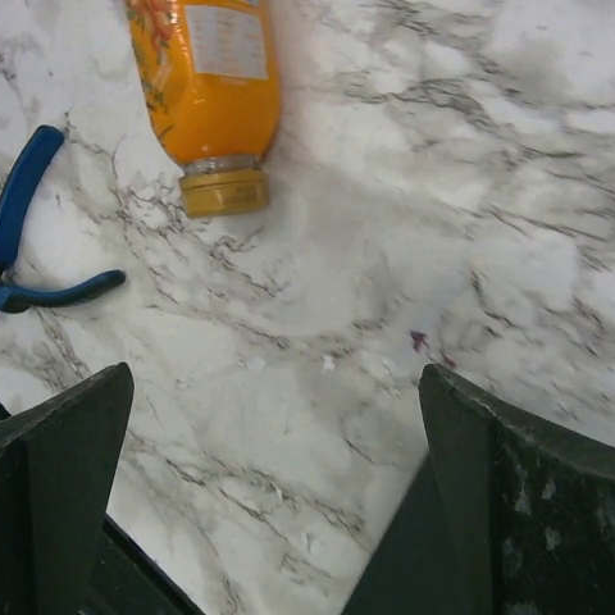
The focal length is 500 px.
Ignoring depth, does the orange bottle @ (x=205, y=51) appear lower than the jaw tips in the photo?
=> No.
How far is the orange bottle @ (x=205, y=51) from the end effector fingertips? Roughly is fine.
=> 14 cm.
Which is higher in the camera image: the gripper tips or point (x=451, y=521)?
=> The gripper tips.
